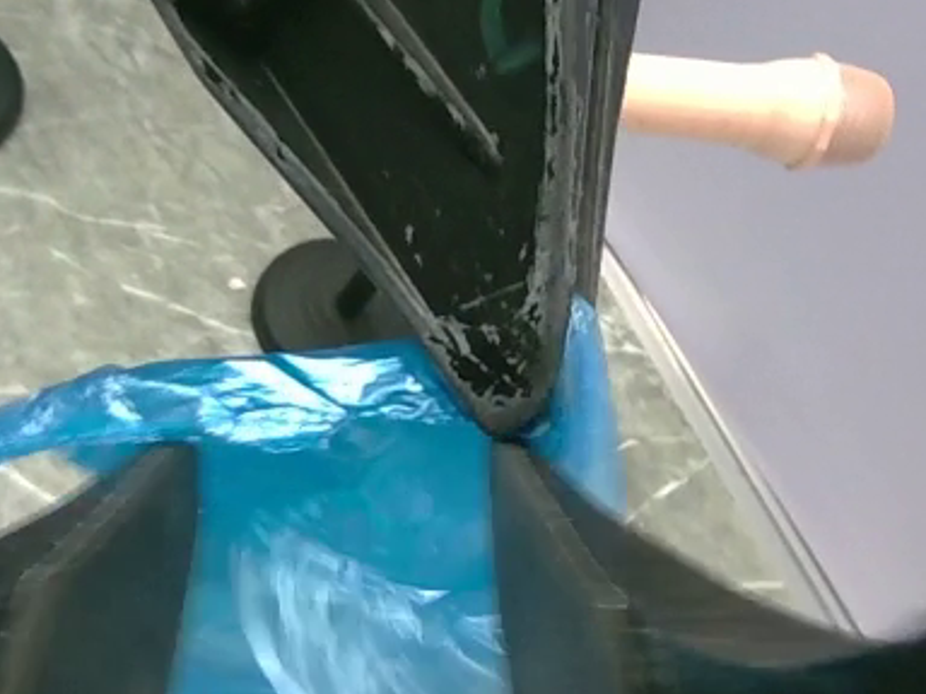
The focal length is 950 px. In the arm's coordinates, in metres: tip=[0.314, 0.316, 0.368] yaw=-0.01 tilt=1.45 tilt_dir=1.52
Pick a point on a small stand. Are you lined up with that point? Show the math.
Small stand: pixel (317, 302)
Spot straight below the gripper: (340, 451)
Gap right in the picture ≈ 0.086 m, after correcting for the viewing angle (in raw pixels, the point is left of the landing spot)
Gap up in the picture ≈ 0.262 m
Picture right, in the arm's axes = (cos(yaw), sin(yaw)) = (cos(-0.01), sin(-0.01)) = (1.000, -0.010)
Picture up, in the arm's axes = (-sin(yaw), cos(yaw)) = (0.010, 1.000)
Move = gap right × picture right + gap up × picture up = 0.086 × (1.000, -0.010) + 0.262 × (0.010, 1.000) = (0.089, 0.261) m
Target = tip + move = (0.314, 0.316) + (0.089, 0.261) = (0.403, 0.577) m
Distance to move = √(0.089² + 0.261²) = 0.276 m
Lined up (within 0.02 m)? 0.276 ≥ 0.02, so no
